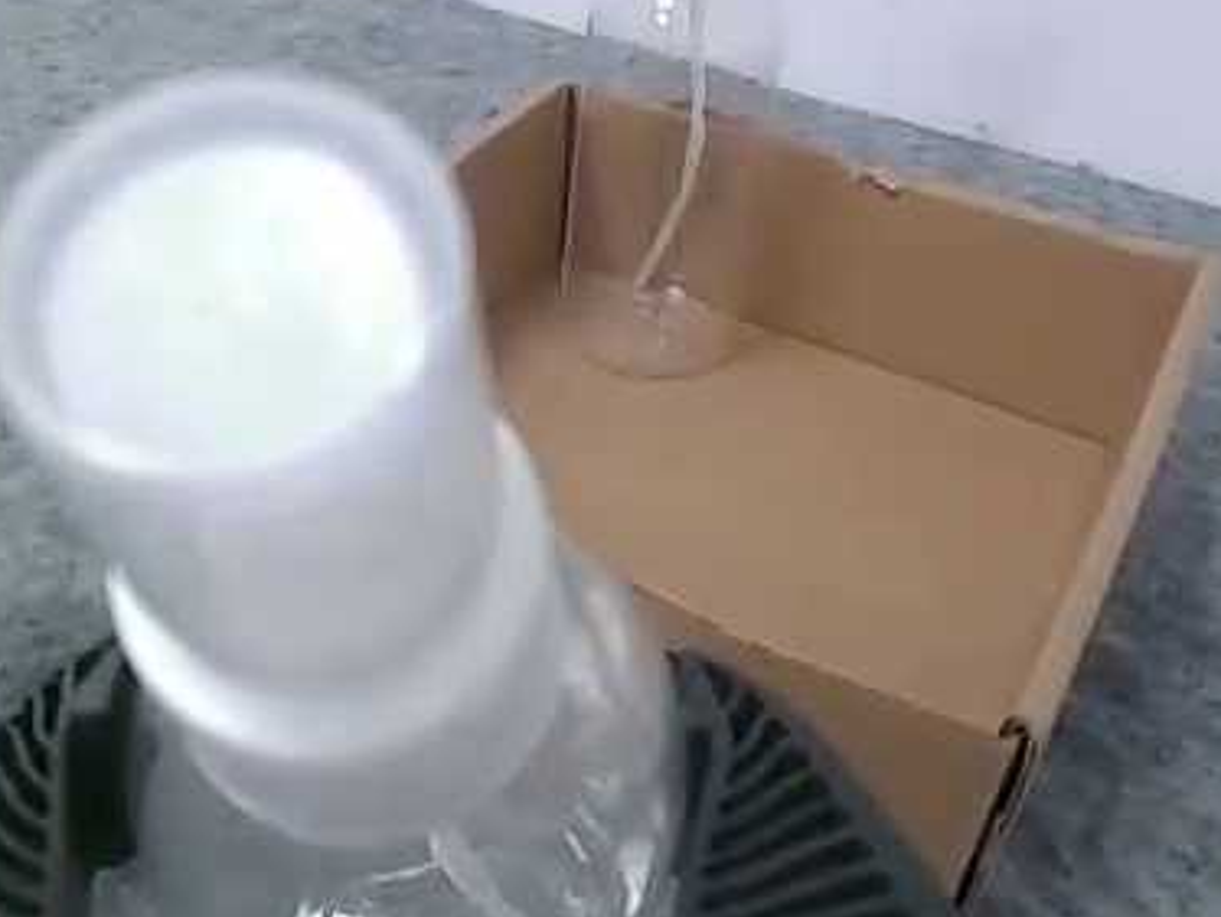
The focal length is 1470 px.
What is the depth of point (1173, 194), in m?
0.443
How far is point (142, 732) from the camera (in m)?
0.111
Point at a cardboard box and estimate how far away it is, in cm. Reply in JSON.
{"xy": [876, 513], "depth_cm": 31.8}
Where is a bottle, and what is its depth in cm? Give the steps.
Position in the image: (693, 1)
Opposite edges: (589, 36), (782, 41)
Span in pixels = sqrt((782 - 589)^2 + (41 - 36)^2) = 193 px
Real span ≈ 4.1 cm
Depth = focal length * real span / span in pixels = 1470 * 4.1 / 193 = 31.2 cm
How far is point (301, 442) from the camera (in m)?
0.068
